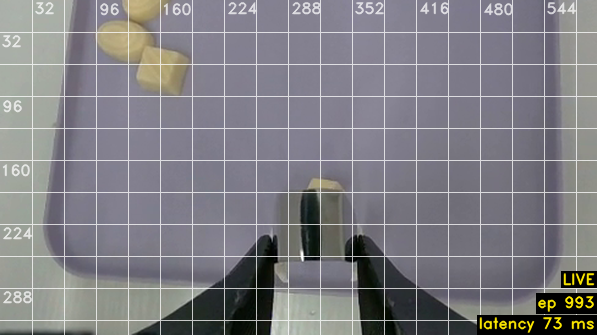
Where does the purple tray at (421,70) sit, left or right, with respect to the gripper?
right
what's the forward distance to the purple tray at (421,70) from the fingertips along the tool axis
6.3 inches
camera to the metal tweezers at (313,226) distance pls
5.1 inches
